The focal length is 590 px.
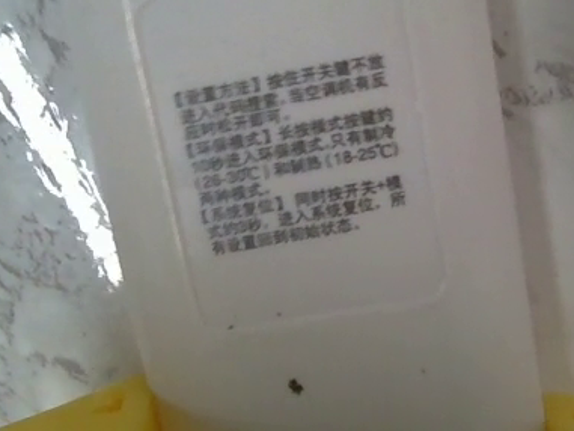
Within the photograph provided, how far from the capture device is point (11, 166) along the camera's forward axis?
0.312ft

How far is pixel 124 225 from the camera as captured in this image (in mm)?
77

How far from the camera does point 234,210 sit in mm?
74

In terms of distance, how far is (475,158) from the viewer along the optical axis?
0.071 meters

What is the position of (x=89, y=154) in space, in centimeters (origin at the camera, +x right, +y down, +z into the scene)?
(-3.0, -0.9, 9.4)

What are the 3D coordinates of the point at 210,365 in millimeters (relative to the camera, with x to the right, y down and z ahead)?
(-10, 19, 78)

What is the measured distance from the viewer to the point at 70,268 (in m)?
0.097

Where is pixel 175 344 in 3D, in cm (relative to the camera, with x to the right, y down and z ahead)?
(-1.4, 1.6, 7.8)

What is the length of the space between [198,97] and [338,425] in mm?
45

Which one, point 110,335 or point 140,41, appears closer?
point 140,41

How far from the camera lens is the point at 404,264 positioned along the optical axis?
0.239ft

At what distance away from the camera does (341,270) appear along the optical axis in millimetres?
74

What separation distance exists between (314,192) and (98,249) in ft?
0.134

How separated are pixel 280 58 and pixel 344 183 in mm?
17

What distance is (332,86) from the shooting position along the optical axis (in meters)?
0.070

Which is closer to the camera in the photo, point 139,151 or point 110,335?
point 139,151

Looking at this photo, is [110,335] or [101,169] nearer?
[101,169]

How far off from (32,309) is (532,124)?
0.083 m

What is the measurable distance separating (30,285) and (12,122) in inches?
1.00

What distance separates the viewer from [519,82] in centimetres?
8.5

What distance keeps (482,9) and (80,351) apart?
3.12 inches
